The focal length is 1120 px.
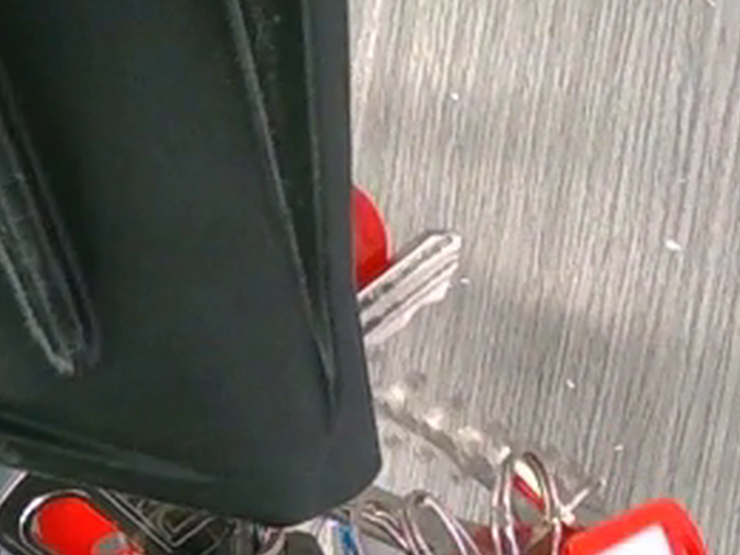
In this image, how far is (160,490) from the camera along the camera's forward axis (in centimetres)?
9.8

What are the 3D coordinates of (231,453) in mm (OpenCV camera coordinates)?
(-12, 16, 100)

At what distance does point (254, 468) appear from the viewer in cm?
10.2

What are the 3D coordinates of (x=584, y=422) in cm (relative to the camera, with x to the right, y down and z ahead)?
(6.4, 4.4, 33.7)

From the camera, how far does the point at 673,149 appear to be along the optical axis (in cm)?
33.9

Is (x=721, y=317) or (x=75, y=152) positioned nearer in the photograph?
(x=75, y=152)

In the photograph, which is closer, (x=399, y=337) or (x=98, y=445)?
(x=98, y=445)

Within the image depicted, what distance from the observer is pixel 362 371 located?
10.3 cm

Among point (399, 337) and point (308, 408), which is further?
point (399, 337)

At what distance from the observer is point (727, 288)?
1.096 feet

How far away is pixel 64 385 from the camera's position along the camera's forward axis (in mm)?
87

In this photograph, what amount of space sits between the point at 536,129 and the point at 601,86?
0.072ft

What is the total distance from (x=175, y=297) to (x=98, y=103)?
18mm

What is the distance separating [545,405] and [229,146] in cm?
26.8

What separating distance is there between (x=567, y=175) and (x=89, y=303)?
0.893 feet

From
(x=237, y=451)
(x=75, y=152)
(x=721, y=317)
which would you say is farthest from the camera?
(x=721, y=317)

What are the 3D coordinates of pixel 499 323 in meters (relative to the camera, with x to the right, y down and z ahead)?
(0.039, 0.014, 0.343)

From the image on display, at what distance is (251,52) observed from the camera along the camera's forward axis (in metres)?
0.079

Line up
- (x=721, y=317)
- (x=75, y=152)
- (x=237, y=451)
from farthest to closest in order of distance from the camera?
(x=721, y=317), (x=237, y=451), (x=75, y=152)

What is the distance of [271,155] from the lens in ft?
0.282

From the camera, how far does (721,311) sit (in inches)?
13.13

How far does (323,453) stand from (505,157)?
24.9cm
